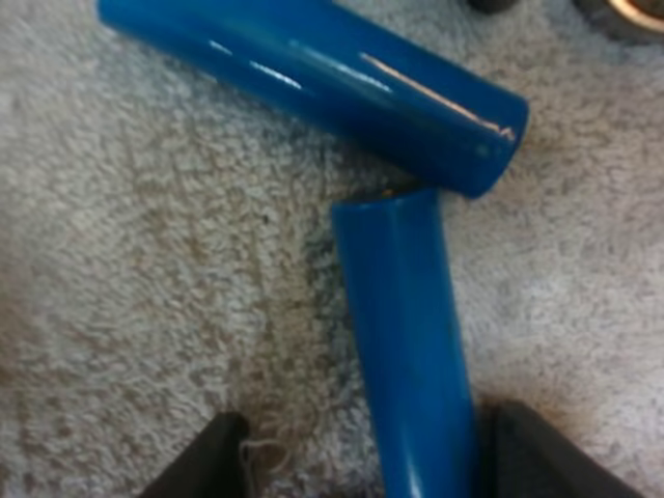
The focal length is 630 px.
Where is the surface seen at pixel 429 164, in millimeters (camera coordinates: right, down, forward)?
(13, -15, 96)

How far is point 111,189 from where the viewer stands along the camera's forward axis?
0.345 ft

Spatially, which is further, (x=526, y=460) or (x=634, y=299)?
(x=634, y=299)

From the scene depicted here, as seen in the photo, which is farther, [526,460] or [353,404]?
[353,404]

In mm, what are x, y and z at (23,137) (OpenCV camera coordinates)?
(-52, -20, 103)

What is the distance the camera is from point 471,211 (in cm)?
10.9

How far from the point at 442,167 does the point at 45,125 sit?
6.4 centimetres

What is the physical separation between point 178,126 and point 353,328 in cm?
4.4

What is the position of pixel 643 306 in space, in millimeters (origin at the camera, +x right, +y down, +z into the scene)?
(54, 8, 115)

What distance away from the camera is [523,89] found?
10.6 centimetres

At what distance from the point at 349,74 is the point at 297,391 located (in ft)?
0.185

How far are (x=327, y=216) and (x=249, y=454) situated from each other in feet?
0.147

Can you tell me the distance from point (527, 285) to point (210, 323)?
56 millimetres

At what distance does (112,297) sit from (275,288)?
0.028 metres

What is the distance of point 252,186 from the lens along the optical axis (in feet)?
0.349

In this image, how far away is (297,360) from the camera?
11.3cm

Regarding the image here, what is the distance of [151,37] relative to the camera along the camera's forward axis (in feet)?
0.300

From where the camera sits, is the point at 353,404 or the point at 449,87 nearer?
the point at 449,87

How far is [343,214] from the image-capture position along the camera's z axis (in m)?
0.097

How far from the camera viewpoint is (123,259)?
0.352 feet

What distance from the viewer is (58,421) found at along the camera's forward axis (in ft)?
0.369
